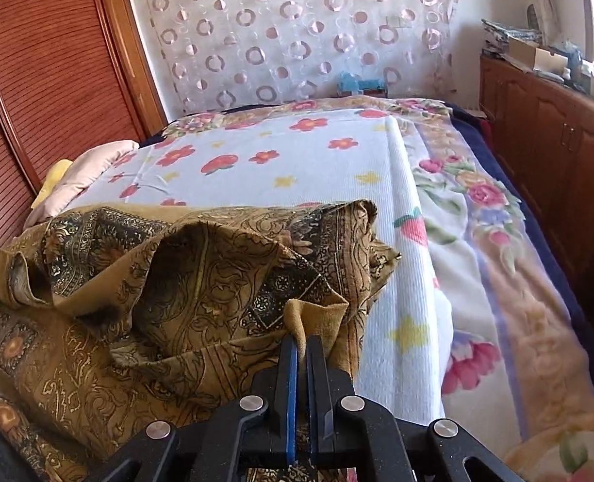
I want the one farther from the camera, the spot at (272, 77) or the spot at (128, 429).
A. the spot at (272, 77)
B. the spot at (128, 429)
A.
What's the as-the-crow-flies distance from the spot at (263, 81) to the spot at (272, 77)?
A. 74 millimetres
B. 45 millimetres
A.
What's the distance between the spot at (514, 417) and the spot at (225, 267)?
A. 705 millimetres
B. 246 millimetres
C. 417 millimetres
C.
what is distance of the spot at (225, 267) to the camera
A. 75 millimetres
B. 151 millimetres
B.
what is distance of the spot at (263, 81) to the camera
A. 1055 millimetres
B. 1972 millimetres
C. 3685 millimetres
B.
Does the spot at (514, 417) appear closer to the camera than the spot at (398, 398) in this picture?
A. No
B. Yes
A.
